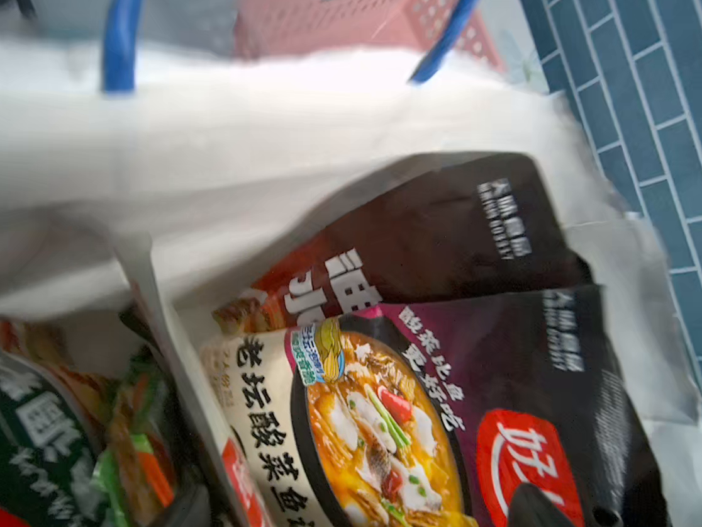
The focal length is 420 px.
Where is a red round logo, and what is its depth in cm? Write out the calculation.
Position in the image: (519, 450)
Edge pixels: (479, 478), (569, 466)
Size in pixels = sqrt((569 - 479)**2 + (478 - 466)**2) = 91 px
Actual size ~ 3.6 cm
Distance = focal length * actual size / size in pixels = 420 * 3.6 / 91 = 16.6 cm
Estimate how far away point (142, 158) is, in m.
0.09
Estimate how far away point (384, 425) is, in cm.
19.1
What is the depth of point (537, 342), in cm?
15.1
